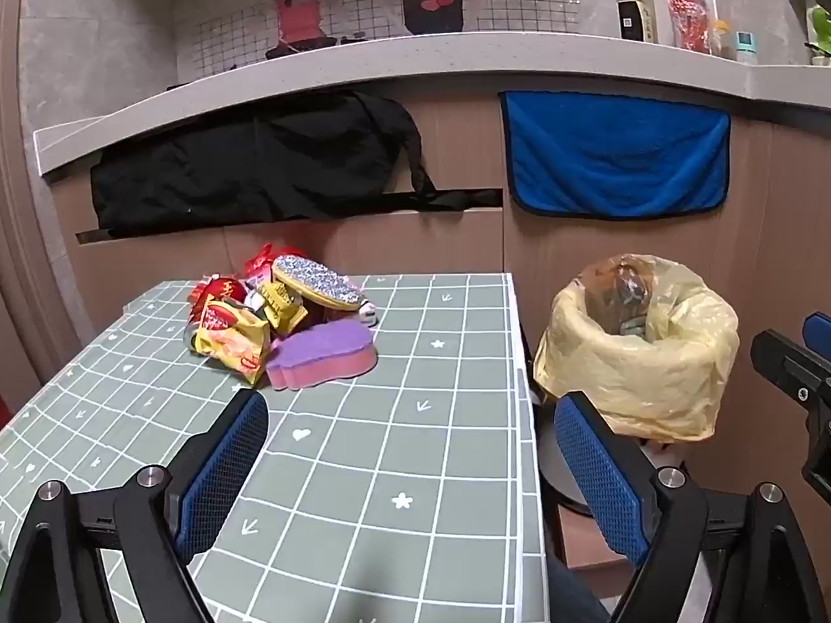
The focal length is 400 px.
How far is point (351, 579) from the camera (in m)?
0.191
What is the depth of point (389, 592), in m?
0.182
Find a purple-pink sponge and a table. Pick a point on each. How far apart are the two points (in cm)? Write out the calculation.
Purple-pink sponge: at (321, 355), depth ≈ 36.6 cm
Table: at (409, 491), depth ≈ 25.5 cm
Offset in the image plane ≈ 11.5 cm
Depth offset = 36.6 − 25.5 = 11.1 cm
Distance = √(offset in the image plane² + depth offset²) = √(11.5² + 11.1²) = 16.0 cm
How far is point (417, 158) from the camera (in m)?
0.502
